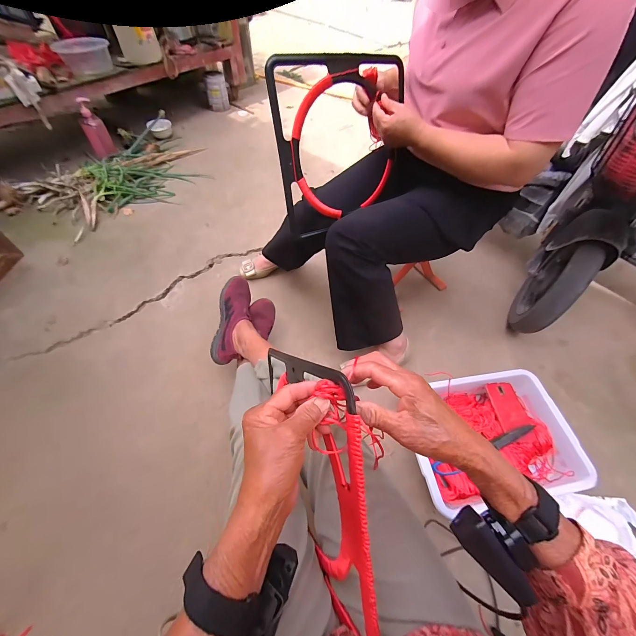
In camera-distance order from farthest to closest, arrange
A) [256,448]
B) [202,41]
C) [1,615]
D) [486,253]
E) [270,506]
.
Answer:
1. [202,41]
2. [486,253]
3. [1,615]
4. [256,448]
5. [270,506]

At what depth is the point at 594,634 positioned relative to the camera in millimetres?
229

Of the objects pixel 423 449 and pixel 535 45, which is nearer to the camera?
pixel 423 449

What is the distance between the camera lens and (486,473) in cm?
25.7

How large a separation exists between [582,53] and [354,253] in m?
0.462

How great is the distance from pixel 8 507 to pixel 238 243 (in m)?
0.987

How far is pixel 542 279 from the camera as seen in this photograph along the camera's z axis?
0.937 metres

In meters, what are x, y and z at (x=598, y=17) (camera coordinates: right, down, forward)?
(0.399, -0.428, 0.404)

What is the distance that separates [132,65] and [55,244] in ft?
3.570

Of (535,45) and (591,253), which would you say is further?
(591,253)

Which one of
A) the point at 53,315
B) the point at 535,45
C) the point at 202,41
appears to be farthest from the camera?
the point at 202,41

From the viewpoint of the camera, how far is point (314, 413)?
0.918ft

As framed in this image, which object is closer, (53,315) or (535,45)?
(535,45)

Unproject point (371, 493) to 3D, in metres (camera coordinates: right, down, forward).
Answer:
(0.076, 0.248, 0.400)

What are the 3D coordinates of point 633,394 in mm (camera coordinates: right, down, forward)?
(1032, 249, 928)

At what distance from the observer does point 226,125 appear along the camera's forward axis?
1818mm

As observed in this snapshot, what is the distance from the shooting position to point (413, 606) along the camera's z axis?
33.3 centimetres

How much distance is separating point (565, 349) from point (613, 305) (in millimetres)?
293

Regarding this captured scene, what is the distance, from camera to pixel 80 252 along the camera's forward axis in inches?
43.52

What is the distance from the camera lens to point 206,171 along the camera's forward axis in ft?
5.055

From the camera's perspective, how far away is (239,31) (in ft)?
5.966

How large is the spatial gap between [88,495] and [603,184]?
1390mm

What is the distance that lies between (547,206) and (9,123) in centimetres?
215.7
